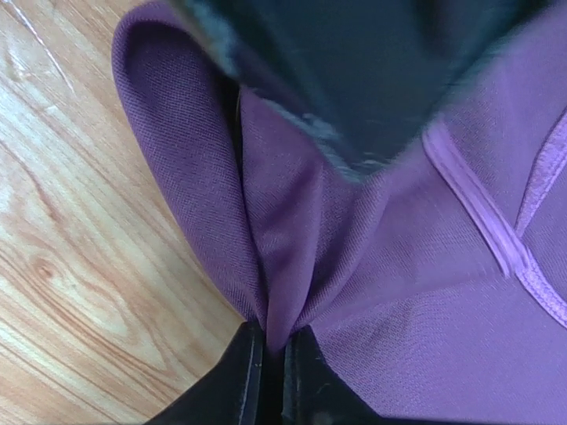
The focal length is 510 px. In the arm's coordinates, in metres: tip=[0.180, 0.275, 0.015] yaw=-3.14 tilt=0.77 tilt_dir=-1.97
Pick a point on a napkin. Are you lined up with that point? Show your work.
Napkin: pixel (529, 269)
Going straight down, the gripper lands at: (263, 333)
Gap right in the image ≈ 0.104 m
Gap up in the image ≈ 0.013 m
Image right, in the arm's axes = (cos(yaw), sin(yaw)) = (cos(-3.14), sin(-3.14)) = (-1.000, -0.002)
Image up, in the arm's axes = (-sin(yaw), cos(yaw)) = (0.002, -1.000)
Move = gap right · image right + gap up · image up = 0.104 · (-1.000, -0.002) + 0.013 · (0.002, -1.000) = (-0.104, -0.013) m
Goal = tip + move = (0.180, 0.275) + (-0.104, -0.013) = (0.076, 0.262) m
Length of the move = √((-0.104)² + (-0.013)²) = 0.105 m
Lined up (within 0.02 m)? 0.105 ≥ 0.02, so no
